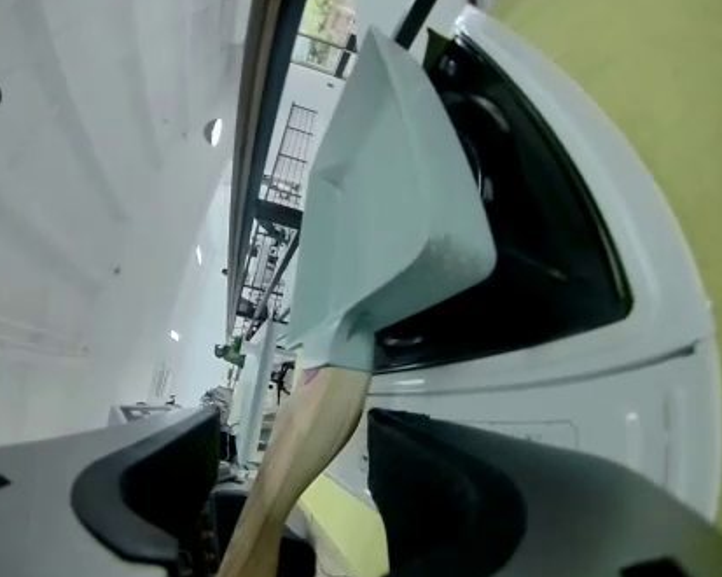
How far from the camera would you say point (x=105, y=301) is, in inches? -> 139.3 inches
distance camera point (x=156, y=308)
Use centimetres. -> 414.0 centimetres
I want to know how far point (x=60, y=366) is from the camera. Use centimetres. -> 241.1 centimetres
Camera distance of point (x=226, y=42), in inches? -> 197.7 inches
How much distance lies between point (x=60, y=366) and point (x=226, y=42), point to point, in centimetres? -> 877.3 centimetres
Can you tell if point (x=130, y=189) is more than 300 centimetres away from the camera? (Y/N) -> Y
